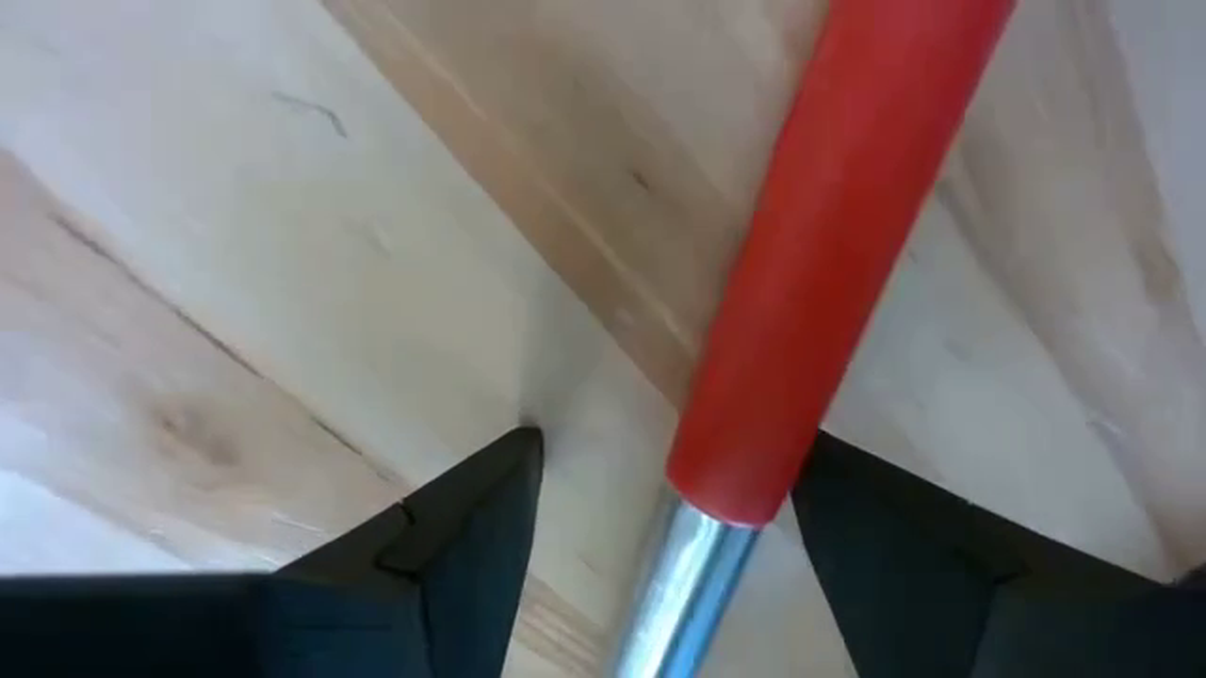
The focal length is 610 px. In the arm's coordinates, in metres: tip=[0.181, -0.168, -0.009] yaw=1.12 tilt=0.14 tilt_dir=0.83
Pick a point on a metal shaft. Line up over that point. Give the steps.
Metal shaft: at (683, 588)
Spot straight below the gripper: (664, 450)
Offset right in the image ≈ 0.002 m
Offset up in the image ≈ -0.021 m
Image right, in the arm's axes = (cos(yaw), sin(yaw)) = (cos(1.12), sin(1.12)) = (0.436, 0.900)
Image up, in the arm's axes = (-sin(yaw), cos(yaw)) = (-0.900, 0.436)
Move = offset right * image right + offset up * image up = 0.002 * (0.436, 0.900) + (-0.021) * (-0.900, 0.436) = (0.020, -0.007) m
New position = tip + move = (0.181, -0.168) + (0.020, -0.007) = (0.201, -0.175) m
Distance to move = sqrt(0.020^2 + (-0.007)^2) = 0.021 m
Lined up to begin with (within 0.02 m)? 0.021 >= 0.02, so no
